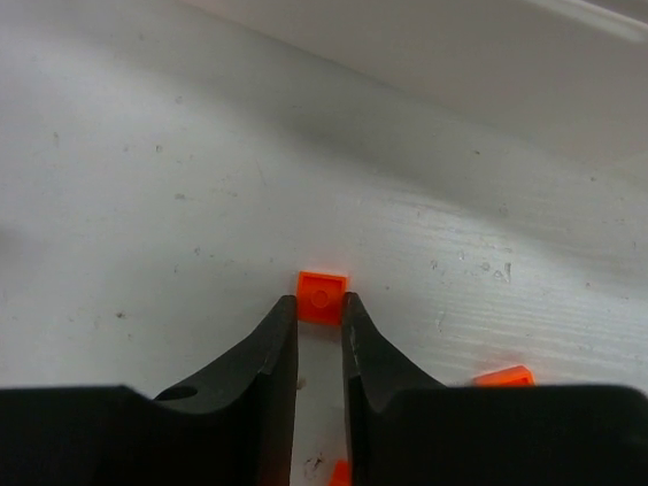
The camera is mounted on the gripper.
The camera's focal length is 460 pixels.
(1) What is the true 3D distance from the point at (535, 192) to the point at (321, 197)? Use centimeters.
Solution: 7.1 centimetres.
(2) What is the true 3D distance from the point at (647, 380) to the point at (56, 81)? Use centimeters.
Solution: 23.3 centimetres.
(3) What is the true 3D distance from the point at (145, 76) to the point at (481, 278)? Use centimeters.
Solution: 14.2 centimetres.
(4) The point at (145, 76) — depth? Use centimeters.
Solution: 17.1 centimetres.
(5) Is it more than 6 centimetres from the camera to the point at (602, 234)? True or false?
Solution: True.
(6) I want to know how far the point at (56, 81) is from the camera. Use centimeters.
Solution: 17.8 centimetres.
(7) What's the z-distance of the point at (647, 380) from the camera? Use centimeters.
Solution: 13.5 centimetres.
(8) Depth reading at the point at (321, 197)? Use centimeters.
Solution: 15.7 centimetres.
